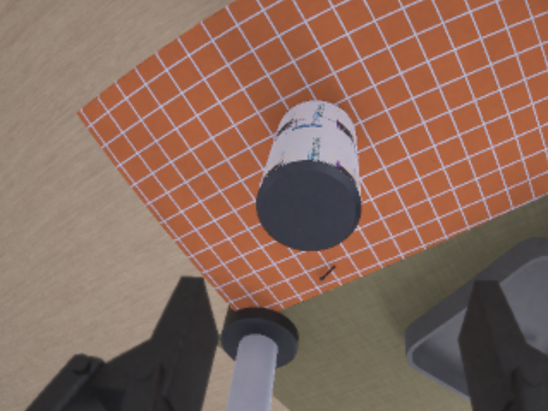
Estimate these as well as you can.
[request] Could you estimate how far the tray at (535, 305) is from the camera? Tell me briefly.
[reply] The tray at (535, 305) has a depth from the camera of 44.4cm.
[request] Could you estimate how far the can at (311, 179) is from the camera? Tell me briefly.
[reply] The can at (311, 179) has a depth from the camera of 26.4cm.
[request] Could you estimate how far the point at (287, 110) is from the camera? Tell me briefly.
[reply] The point at (287, 110) has a depth from the camera of 37.1cm.
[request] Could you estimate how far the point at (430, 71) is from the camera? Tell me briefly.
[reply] The point at (430, 71) has a depth from the camera of 33.6cm.
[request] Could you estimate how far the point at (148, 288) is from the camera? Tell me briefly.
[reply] The point at (148, 288) has a depth from the camera of 177.3cm.
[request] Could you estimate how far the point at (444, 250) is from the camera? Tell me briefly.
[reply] The point at (444, 250) has a depth from the camera of 42.3cm.
